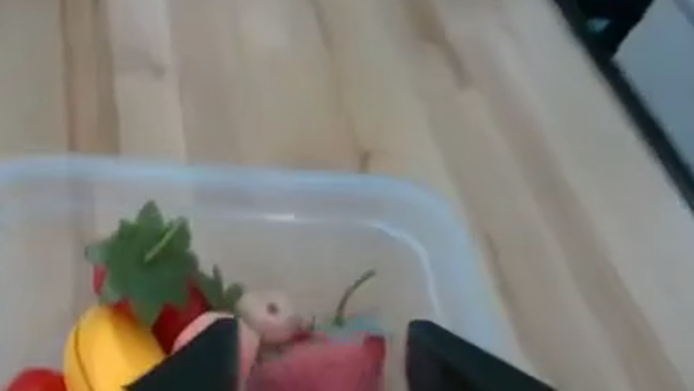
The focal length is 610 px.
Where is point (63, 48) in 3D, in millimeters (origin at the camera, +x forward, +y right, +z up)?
(312, -150, 78)

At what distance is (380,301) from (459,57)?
0.190 metres

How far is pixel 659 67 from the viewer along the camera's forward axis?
2.167 metres

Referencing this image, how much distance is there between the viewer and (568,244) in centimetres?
32.4

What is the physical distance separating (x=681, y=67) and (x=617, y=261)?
2150mm

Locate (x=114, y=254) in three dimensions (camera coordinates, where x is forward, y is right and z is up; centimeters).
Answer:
(19.4, -7.7, -1.9)

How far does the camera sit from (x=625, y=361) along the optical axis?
0.945 feet

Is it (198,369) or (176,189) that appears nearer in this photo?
(198,369)

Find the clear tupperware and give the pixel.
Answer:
(210,184)

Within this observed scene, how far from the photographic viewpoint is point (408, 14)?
1.350ft

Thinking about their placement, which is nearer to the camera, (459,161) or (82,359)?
(82,359)

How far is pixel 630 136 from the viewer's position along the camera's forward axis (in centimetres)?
39.3

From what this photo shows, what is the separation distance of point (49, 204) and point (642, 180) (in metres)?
0.319

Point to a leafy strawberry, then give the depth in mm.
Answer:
(153,267), 194 mm

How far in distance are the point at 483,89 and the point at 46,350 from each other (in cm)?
28.4

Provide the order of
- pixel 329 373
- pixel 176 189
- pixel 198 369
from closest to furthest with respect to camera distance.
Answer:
pixel 198 369 → pixel 329 373 → pixel 176 189

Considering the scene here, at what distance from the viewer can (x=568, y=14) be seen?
464 mm

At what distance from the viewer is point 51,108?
28.6 centimetres

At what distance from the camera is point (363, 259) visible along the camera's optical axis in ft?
0.925
